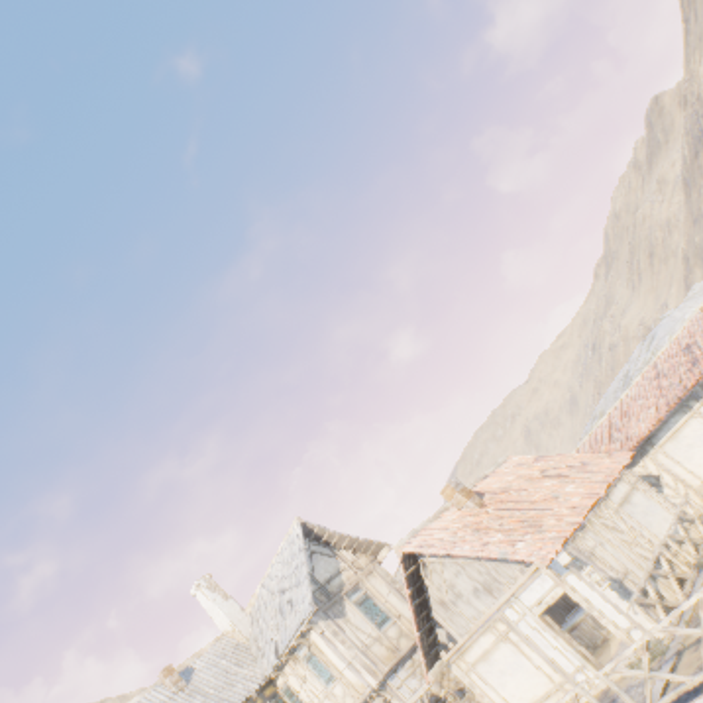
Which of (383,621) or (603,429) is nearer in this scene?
(383,621)

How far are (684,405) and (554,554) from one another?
9869 millimetres

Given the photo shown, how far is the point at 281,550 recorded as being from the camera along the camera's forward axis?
23861 mm

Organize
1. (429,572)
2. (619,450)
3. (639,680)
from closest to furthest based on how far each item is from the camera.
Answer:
(639,680) < (429,572) < (619,450)

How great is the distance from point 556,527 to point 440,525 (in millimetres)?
3256

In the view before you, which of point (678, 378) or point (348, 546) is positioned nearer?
point (678, 378)

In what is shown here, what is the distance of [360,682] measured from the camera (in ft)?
66.0

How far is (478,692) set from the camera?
59.1ft

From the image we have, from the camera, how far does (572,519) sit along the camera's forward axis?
1693 cm

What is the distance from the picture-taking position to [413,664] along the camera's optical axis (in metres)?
21.2

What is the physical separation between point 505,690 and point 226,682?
36.0ft

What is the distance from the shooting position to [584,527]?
1676 cm

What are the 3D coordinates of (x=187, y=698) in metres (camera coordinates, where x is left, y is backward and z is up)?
(6.19, -22.04, -13.06)

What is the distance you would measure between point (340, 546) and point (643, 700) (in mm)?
12814

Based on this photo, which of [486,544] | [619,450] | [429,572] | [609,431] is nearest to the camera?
[486,544]

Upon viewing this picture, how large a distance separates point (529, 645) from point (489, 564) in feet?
7.87

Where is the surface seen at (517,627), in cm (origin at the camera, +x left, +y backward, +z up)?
(-439, -1679, -748)

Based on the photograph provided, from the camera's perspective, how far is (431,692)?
67.7ft

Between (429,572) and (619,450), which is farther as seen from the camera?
(619,450)

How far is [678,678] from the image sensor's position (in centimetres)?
1116

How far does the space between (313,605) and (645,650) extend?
11466 mm

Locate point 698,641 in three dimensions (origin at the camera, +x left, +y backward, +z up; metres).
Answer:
(-6.97, -13.03, -5.95)

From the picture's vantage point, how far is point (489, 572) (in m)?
16.8
